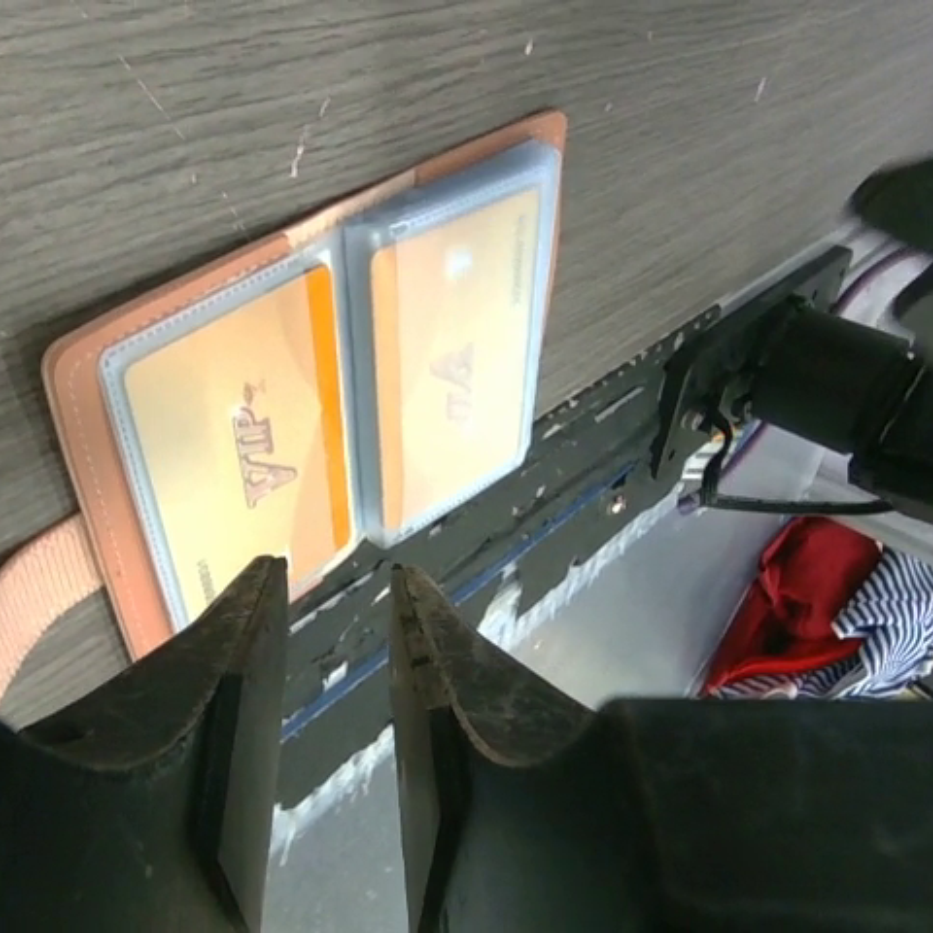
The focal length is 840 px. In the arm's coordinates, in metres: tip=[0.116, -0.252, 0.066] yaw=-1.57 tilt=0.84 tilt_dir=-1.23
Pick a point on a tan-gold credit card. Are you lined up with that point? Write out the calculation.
Tan-gold credit card: at (224, 383)
Where the gripper would land if it went straight down: (177, 470)
Gap right in the picture ≈ 0.014 m
Gap up in the picture ≈ 0.015 m
Picture right, in the arm's axes = (cos(yaw), sin(yaw)) = (cos(-1.57), sin(-1.57)) = (0.001, -1.000)
Picture up, in the arm's axes = (-sin(yaw), cos(yaw)) = (1.000, 0.001)
Move = gap right × picture right + gap up × picture up = 0.014 × (0.001, -1.000) + 0.015 × (1.000, 0.001) = (0.015, -0.014) m
Goal = tip + move = (0.116, -0.252) + (0.015, -0.014) = (0.131, -0.266) m
Distance to move = √(0.015² + (-0.014)²) = 0.021 m
Lined up (within 0.02 m)? 0.021 ≥ 0.02, so no
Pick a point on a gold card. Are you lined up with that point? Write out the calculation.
Gold card: at (453, 276)
Where the gripper would land if it went straight down: (177, 470)
Gap right in the picture ≈ 0.075 m
Gap up in the picture ≈ 0.023 m
Picture right, in the arm's axes = (cos(yaw), sin(yaw)) = (cos(-1.57), sin(-1.57)) = (0.001, -1.000)
Picture up, in the arm's axes = (-sin(yaw), cos(yaw)) = (1.000, 0.001)
Move = gap right × picture right + gap up × picture up = 0.075 × (0.001, -1.000) + 0.023 × (1.000, 0.001) = (0.023, -0.075) m
Goal = tip + move = (0.116, -0.252) + (0.023, -0.075) = (0.139, -0.327) m
Distance to move = √(0.023² + (-0.075)²) = 0.078 m
Lined up (within 0.02 m)? 0.078 ≥ 0.02, so no
